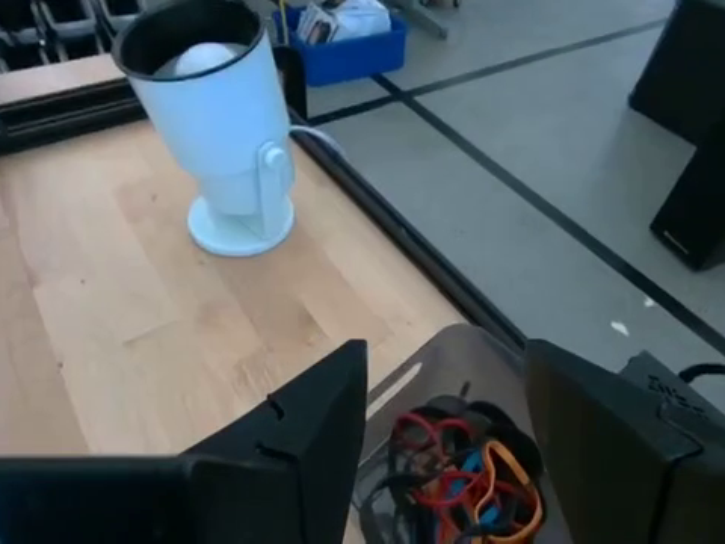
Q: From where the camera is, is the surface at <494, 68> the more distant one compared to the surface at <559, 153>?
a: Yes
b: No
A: a
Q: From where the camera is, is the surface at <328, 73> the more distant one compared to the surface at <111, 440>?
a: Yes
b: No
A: a
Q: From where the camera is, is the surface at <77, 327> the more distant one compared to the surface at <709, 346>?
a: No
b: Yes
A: a
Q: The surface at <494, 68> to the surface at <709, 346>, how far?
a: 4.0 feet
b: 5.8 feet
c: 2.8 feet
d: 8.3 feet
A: b
